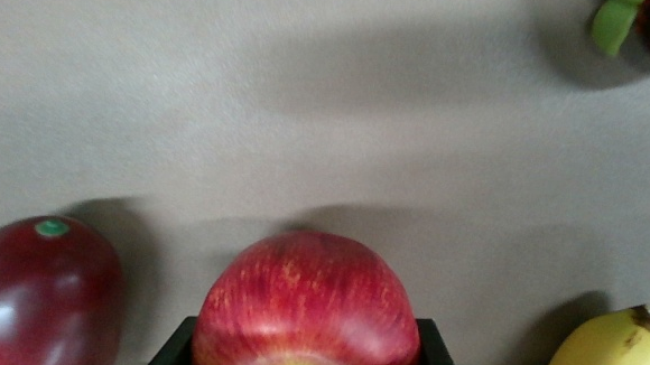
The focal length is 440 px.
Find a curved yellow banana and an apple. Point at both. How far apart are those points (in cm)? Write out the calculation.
Curved yellow banana: pixel (618, 359), depth ~ 16.3 cm
Apple: pixel (306, 342), depth ~ 11.3 cm
Offset across the image ~ 11.7 cm
Depth offset = 16.3 - 11.3 = 5.0 cm
Distance = sqrt(offset across the image**2 + depth offset**2) = sqrt(11.7**2 + 5.0**2) = 12.7 cm
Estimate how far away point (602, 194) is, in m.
0.178
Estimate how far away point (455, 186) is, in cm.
17.9
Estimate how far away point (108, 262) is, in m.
0.160
